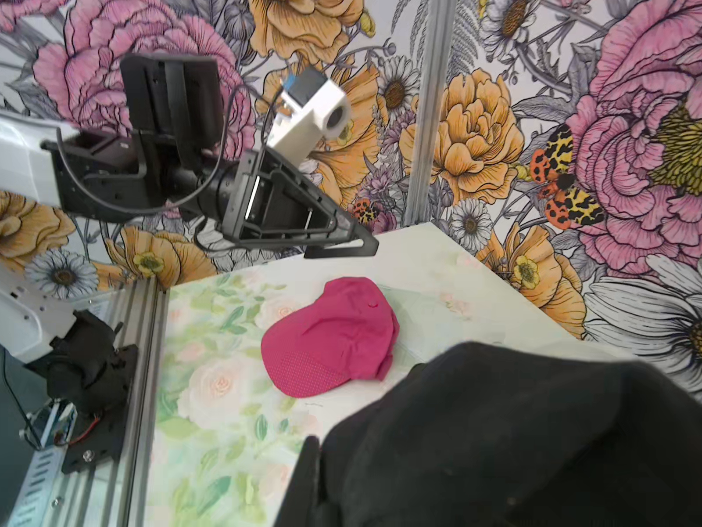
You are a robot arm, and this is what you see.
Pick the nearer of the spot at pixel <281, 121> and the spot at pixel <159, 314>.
The spot at pixel <281, 121>.
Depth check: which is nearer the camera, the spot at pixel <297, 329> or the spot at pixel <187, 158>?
The spot at pixel <187, 158>.
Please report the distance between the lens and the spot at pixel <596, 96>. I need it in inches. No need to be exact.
18 in.
